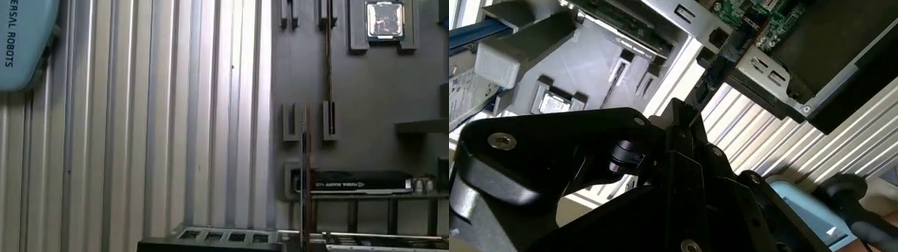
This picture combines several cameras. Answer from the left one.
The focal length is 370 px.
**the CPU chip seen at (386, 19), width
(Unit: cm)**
Just about 3.5 cm.

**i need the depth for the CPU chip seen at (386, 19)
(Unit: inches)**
Estimated at 13.4 in.

